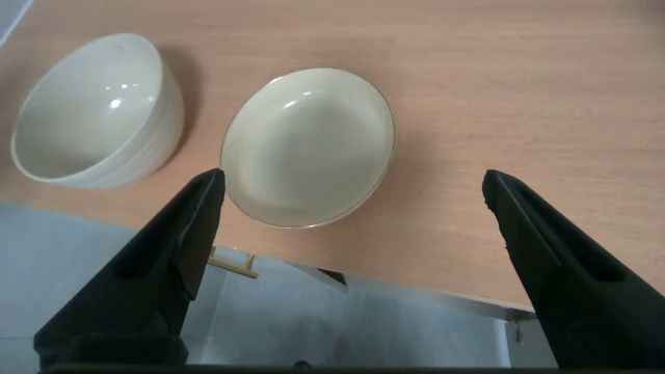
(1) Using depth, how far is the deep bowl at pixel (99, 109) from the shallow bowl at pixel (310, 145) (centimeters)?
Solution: Somewhere around 21.5 centimeters.
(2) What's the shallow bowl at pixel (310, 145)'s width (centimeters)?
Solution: My estimate is 13.3 centimeters.
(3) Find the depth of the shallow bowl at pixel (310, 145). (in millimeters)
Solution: That's 273 millimeters.
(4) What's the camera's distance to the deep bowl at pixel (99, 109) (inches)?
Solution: Roughly 12.8 inches from the viewpoint.
